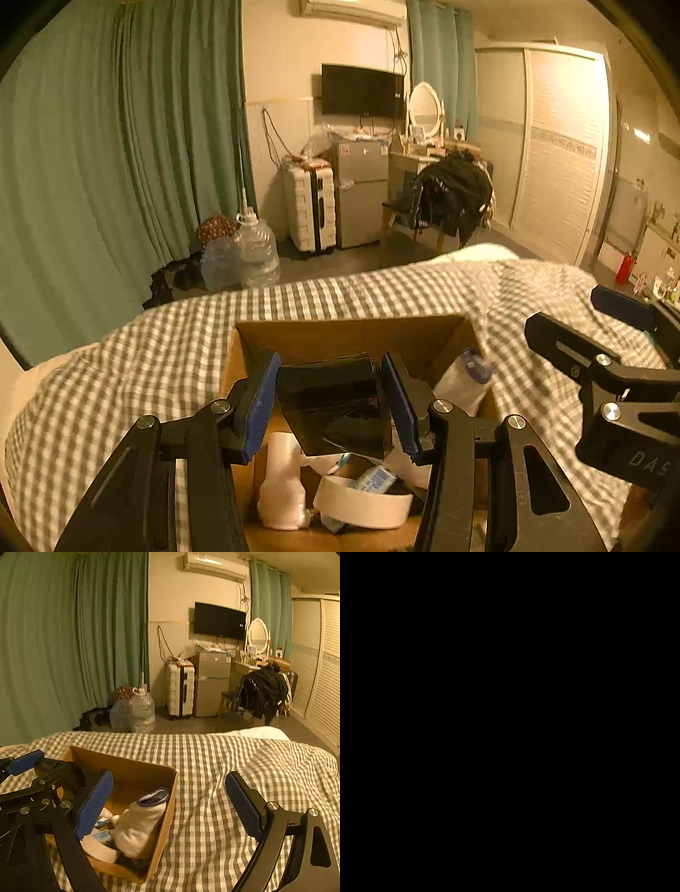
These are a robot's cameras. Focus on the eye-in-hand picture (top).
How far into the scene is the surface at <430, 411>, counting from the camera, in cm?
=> about 7.5 cm
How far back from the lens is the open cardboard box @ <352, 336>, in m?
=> about 0.237 m
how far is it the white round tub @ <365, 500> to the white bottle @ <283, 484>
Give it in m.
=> about 0.078 m
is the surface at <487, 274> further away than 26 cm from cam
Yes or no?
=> yes
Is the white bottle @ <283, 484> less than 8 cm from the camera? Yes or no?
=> no
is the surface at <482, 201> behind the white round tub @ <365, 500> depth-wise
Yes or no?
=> yes
